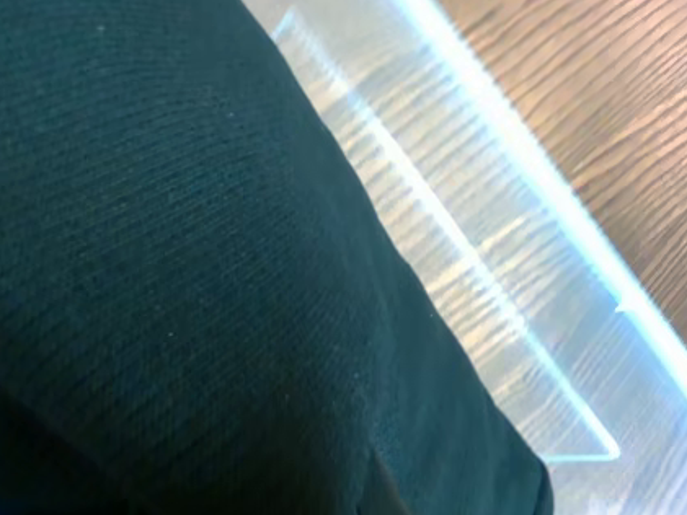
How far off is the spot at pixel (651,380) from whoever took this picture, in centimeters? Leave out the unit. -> 34.4
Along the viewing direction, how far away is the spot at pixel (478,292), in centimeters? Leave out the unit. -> 30.7
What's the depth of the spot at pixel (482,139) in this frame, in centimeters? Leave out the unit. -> 33.7
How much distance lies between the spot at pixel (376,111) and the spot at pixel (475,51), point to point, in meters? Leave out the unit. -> 0.094
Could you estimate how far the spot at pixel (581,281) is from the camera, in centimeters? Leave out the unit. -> 34.1
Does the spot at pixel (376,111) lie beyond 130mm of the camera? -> Yep
